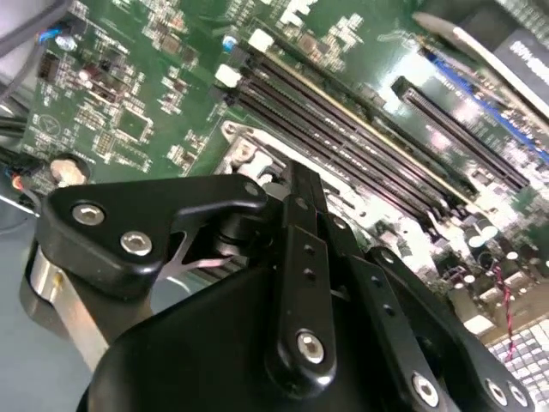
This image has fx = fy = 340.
(1) Is the surface at <357, 99> set back farther from the camera than the surface at <383, 254>? (yes/no)
Solution: yes
(2) In this picture, how far from the camera is the surface at <372, 179>? A rough figure will do.
Solution: 8 in
(3) So which is further, the surface at <496, 181> or the surface at <468, 368>?
Solution: the surface at <496, 181>
(4) Distance, the surface at <479, 355> to the surface at <496, 181>? A rough figure will do.
Solution: 5 in
(5) If you stretched a string from the surface at <357, 99> straight to the surface at <468, 368>, how long would it be? A rough figure will do.
Solution: 5 in
(6) How far is the surface at <479, 355> from where the picture was taken? A rough figure will do.
Solution: 3 in
(7) Is the surface at <414, 347> less than 2 in away from where the picture was taken? (yes/no)
Solution: no
